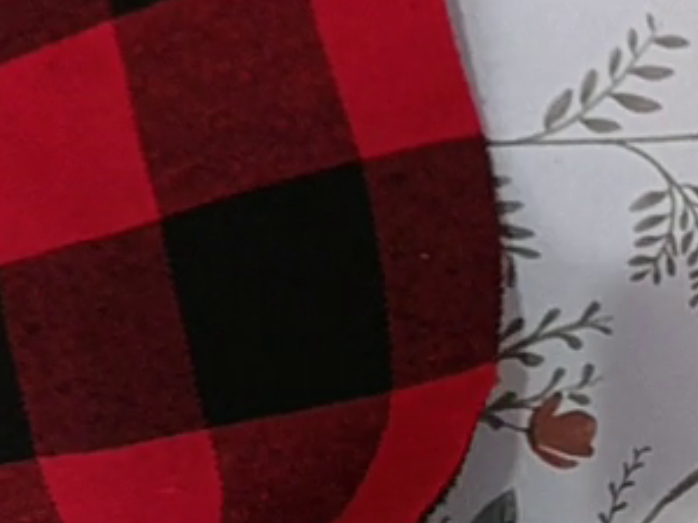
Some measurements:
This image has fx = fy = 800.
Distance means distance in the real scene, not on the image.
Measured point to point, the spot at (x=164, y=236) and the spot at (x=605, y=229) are 77mm apart.
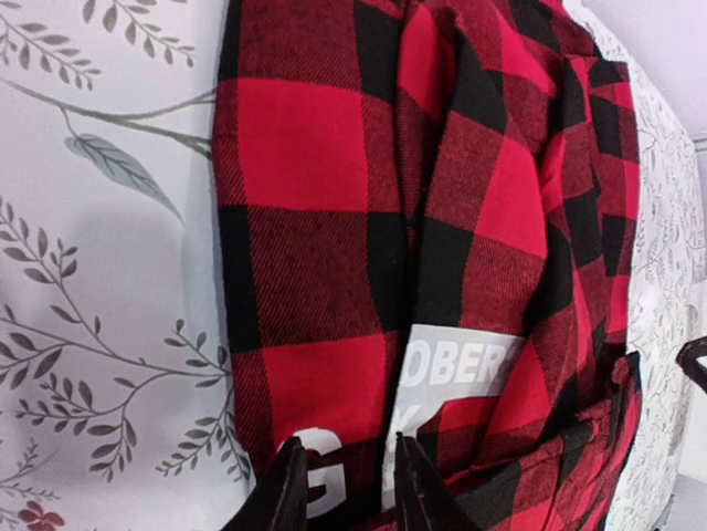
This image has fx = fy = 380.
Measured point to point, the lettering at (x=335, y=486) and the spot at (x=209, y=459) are 42mm apart.
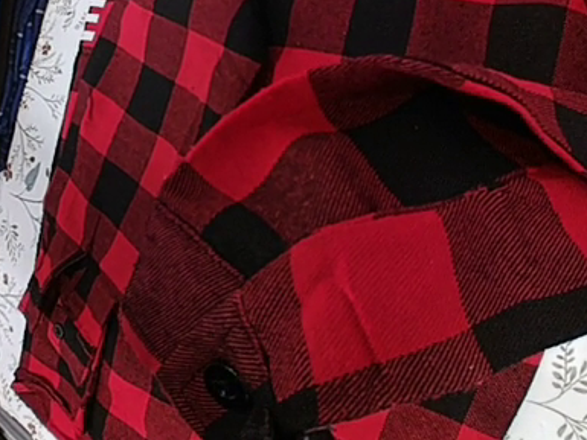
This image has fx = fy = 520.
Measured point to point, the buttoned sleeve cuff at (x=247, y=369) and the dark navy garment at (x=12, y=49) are 446mm apart.
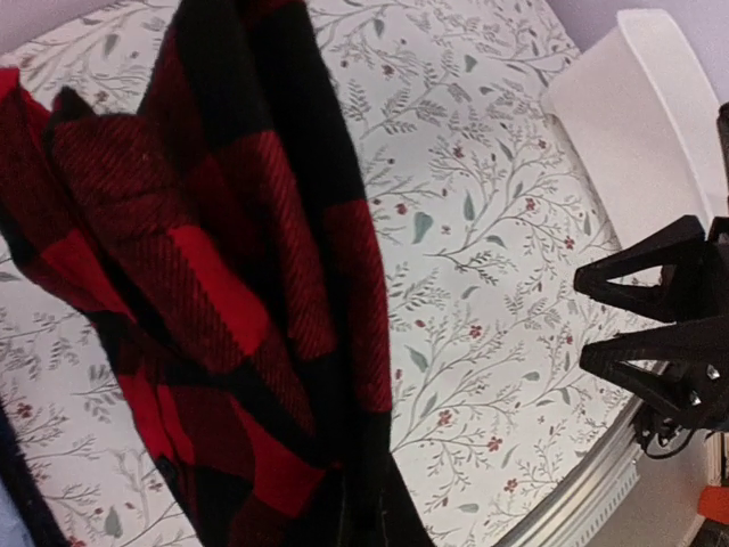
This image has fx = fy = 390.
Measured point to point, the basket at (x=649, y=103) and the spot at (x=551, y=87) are 143mm apart.
